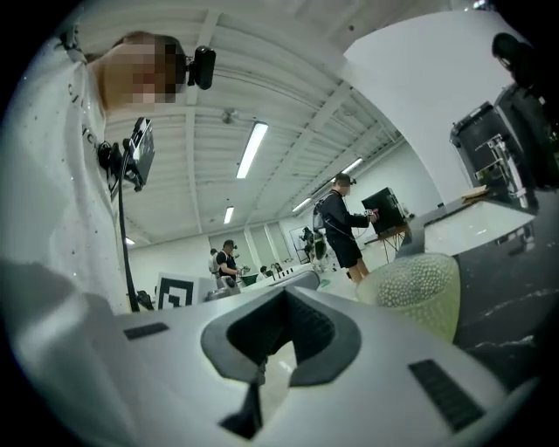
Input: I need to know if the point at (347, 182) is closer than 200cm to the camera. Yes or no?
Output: yes
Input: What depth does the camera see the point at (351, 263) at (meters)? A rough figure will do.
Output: Depth: 1.34m.
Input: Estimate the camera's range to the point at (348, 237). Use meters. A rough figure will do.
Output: 1.37m from the camera.
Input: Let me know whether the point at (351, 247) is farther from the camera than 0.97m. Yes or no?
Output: yes
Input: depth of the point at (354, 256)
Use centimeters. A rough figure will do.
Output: Close to 134cm.
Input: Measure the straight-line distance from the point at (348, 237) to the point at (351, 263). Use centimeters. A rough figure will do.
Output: roughly 29cm
